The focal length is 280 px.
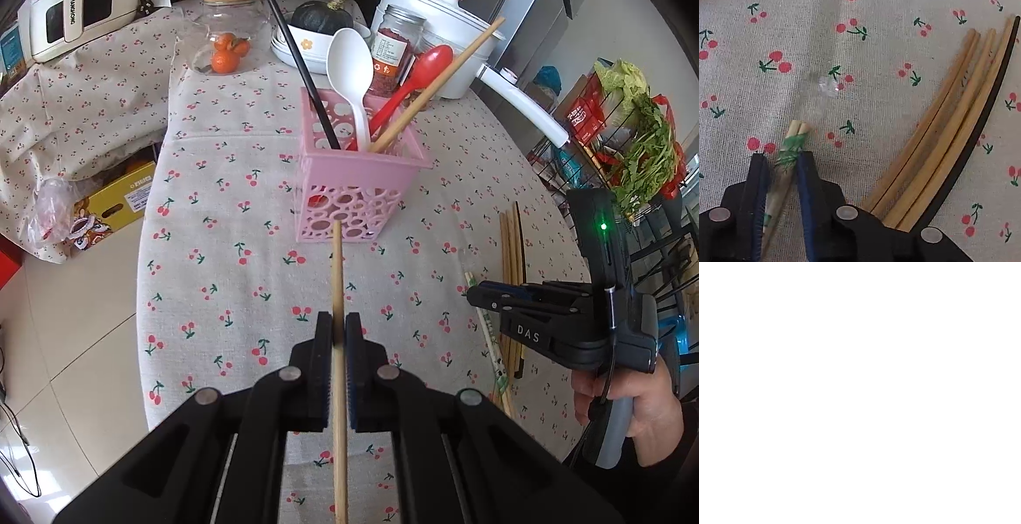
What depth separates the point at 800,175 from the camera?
108mm

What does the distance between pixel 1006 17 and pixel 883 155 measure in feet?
0.464

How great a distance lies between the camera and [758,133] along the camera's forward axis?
0.125 meters

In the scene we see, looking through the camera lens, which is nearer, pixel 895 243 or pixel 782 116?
pixel 895 243

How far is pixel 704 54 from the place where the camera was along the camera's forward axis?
0.407 feet

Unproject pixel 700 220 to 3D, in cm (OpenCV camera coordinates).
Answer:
(-4.5, 2.8, 6.8)

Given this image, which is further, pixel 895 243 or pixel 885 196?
pixel 885 196

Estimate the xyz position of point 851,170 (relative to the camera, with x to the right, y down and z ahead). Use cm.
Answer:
(-0.4, 1.9, 13.2)

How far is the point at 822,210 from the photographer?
0.087 m

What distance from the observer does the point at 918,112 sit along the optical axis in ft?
0.473

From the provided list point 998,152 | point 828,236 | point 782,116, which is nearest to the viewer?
point 828,236

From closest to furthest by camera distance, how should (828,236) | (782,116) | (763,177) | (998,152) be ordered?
(828,236) < (763,177) < (782,116) < (998,152)

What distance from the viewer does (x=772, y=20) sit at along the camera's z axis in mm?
135

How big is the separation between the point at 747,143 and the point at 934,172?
0.308ft

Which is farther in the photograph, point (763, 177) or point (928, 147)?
point (928, 147)

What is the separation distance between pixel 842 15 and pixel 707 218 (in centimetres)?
12.3

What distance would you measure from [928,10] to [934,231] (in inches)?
5.14

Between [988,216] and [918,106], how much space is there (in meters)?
0.078

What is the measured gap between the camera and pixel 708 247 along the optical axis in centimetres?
6.0

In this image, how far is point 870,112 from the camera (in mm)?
139

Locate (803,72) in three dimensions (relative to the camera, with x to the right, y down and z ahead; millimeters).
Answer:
(-28, -29, 134)

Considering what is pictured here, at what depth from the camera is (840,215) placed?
3.28 inches

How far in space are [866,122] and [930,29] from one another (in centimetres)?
7.1
